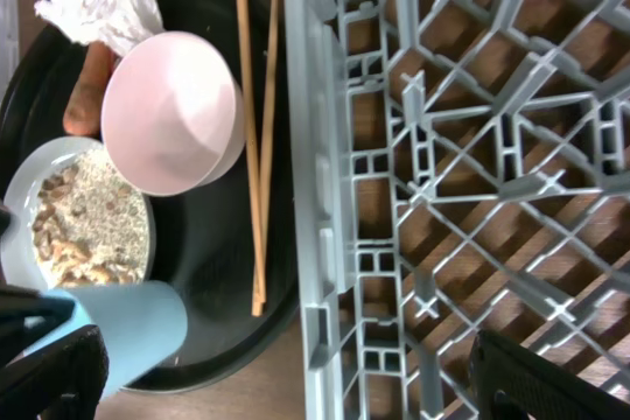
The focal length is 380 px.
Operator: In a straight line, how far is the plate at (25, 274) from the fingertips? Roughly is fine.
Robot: I'd put it at 387 mm.
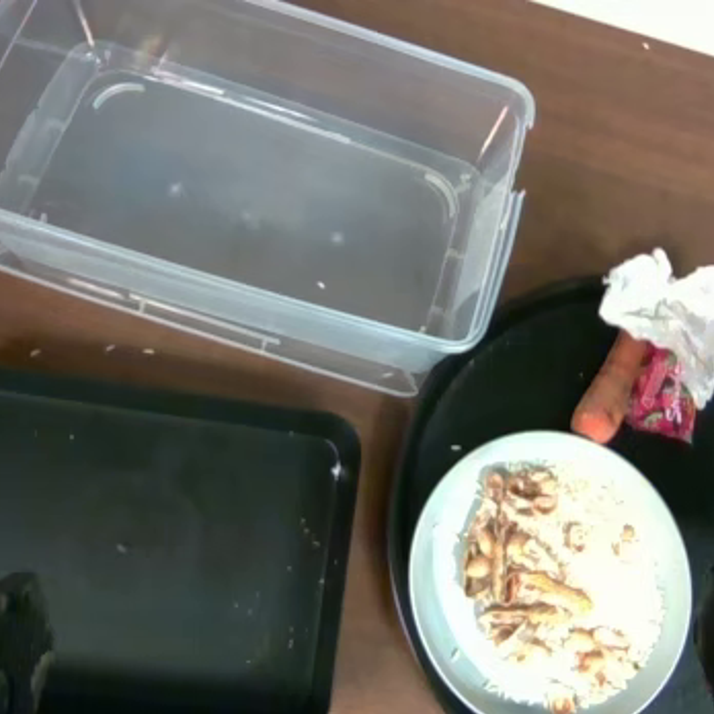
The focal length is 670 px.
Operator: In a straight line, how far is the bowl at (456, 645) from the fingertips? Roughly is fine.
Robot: I'd put it at 352 mm.
